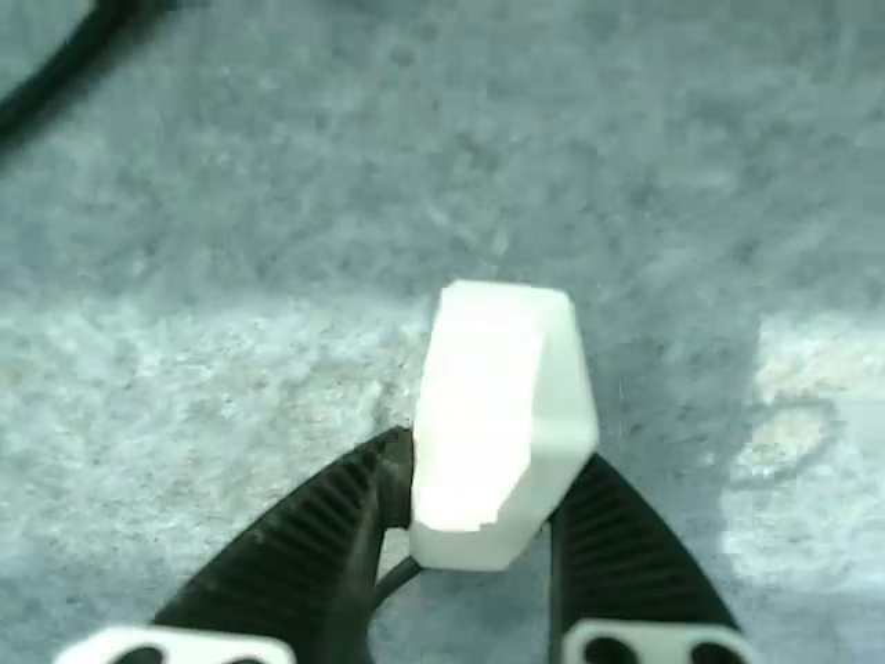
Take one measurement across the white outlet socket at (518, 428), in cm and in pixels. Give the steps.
Actual span ~ 3.4 cm
Edge pixels: (414, 421), (597, 435)
Span in the image = sqrt((597 - 414)**2 + (435 - 421)**2) = 184 px
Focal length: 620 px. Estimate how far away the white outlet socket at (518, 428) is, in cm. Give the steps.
Distance from the camera = focal length * actual span / span in the image = 620 * 3.4 / 184 = 11.5 cm
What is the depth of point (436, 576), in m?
0.166
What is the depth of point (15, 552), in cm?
15.9
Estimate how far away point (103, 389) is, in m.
0.136
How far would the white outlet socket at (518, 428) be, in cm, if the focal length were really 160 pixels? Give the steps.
Distance from the camera = focal length * actual span / span in the image = 160 * 3.4 / 184 = 3.0 cm
